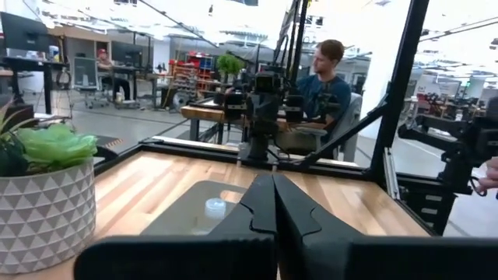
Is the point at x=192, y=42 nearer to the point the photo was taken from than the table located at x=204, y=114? No
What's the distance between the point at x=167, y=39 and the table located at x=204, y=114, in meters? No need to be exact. Just about 4.00 m.
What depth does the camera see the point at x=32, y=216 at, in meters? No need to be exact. Somewhere near 0.29 m.
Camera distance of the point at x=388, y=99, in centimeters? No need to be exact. 70 cm from the camera.
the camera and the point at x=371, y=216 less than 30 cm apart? No
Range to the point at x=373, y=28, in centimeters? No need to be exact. I'd estimate 421 cm.
